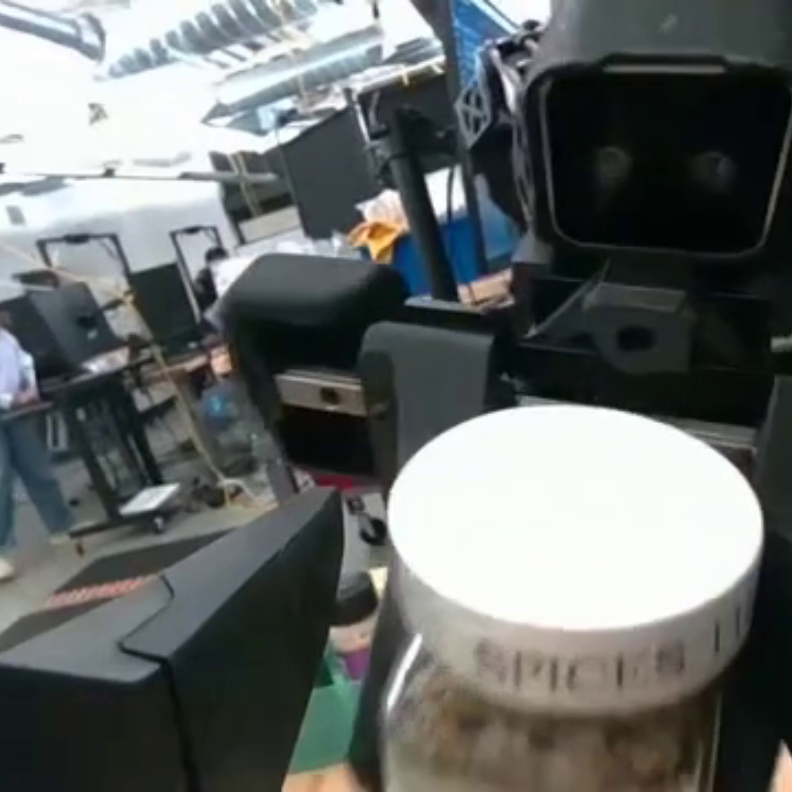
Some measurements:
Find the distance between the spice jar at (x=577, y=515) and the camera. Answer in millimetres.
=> 80mm.
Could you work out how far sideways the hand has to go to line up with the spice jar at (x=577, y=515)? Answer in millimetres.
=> Right: 3mm.
